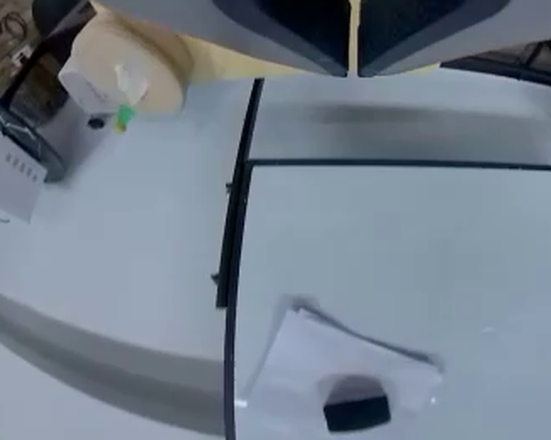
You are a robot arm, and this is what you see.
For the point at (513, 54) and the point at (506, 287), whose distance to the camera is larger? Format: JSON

{"result": "point at (513, 54)"}

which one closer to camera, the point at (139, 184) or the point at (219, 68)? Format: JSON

{"result": "point at (219, 68)"}

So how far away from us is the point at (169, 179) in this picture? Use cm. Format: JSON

{"result_cm": 99.9}

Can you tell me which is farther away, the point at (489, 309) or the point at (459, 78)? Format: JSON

{"result": "point at (459, 78)"}

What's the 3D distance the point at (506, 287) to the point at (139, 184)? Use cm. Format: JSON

{"result_cm": 123.6}

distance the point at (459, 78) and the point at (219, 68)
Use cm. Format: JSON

{"result_cm": 111.4}

